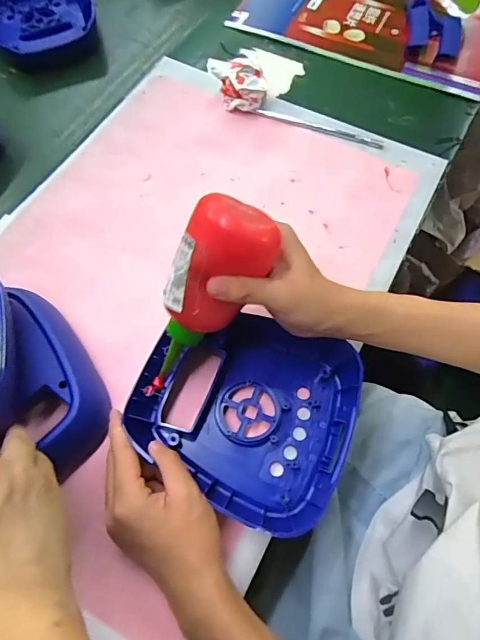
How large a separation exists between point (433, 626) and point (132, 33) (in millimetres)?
772

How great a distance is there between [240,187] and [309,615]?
0.46m

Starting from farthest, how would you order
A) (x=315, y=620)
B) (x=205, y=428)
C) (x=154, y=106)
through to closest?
(x=154, y=106)
(x=315, y=620)
(x=205, y=428)

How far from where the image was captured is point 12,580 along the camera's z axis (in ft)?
0.66

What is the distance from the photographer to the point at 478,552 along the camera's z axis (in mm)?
355

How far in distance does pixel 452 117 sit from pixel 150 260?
434mm

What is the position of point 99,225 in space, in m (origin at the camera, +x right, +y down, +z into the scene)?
(-0.157, -0.106, 0.491)

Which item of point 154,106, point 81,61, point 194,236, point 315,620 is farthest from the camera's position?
point 81,61

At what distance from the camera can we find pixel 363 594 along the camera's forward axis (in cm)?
48.0

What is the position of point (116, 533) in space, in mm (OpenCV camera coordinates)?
(-89, 153, 316)

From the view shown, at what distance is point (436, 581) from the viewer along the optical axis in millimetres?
366

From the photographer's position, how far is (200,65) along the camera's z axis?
60.5 cm

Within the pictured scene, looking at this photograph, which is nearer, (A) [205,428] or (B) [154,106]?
(A) [205,428]

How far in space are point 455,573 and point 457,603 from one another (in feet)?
0.07

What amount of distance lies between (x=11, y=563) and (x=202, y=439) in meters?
0.19

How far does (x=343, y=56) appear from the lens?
2.019 ft

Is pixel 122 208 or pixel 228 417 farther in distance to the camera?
pixel 122 208

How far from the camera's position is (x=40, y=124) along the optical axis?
57.4 cm

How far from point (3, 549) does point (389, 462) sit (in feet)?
1.42

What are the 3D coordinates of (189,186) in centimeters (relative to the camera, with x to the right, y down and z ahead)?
(-5.9, -15.7, 51.8)

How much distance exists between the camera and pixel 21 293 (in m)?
0.41

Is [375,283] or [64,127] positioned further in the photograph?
[64,127]

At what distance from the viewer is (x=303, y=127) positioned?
558mm
